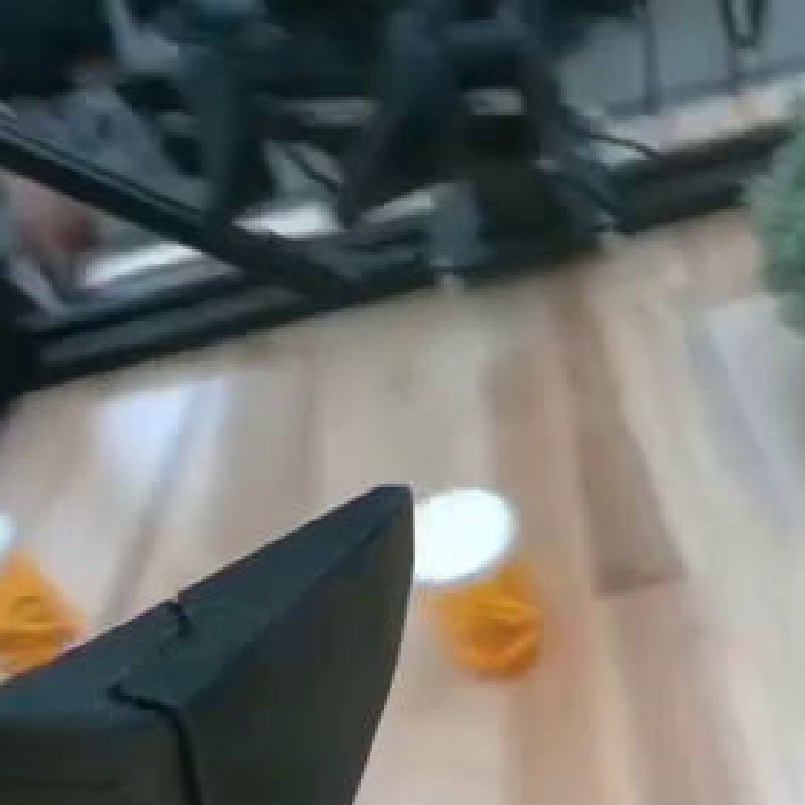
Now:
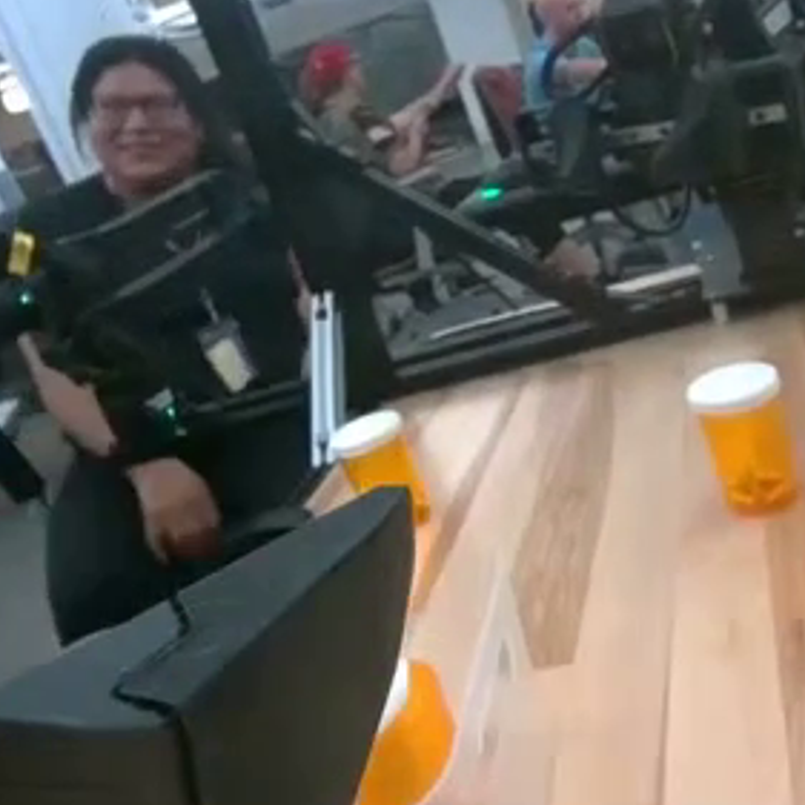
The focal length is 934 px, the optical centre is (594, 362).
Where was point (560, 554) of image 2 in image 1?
hidden
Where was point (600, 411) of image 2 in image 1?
[304, 443]
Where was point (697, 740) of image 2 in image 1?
out of view
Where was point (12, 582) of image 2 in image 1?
out of view
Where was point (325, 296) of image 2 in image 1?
out of view
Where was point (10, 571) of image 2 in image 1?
out of view
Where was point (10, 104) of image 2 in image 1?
out of view
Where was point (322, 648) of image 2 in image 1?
on the gripper
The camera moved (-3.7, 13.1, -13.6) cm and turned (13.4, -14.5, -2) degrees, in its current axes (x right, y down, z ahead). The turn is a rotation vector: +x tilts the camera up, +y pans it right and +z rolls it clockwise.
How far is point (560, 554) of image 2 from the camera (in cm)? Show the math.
Match in image 1: hidden, so can't triangulate
Estimated depth ≈ 49.0 cm
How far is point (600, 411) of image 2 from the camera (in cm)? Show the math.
Match in image 1: (304, 443)
Lens distortion: small
With the camera's turn undone = (304, 443) rotated by (-13.4, 14.5, 2) degrees = (536, 658)
Shift in y = 658 - 411 = 247 px
Pixels from centre = 658 - 362 = 296 px
Depth = (focal length * move down - pixels from centre * move ahead) / shift = (934 * 13.1 - 296 * (-13.6)) / 247 = (12235.4 - (-4025.6)) / 247 = 16261 / 247 = 65.8 cm
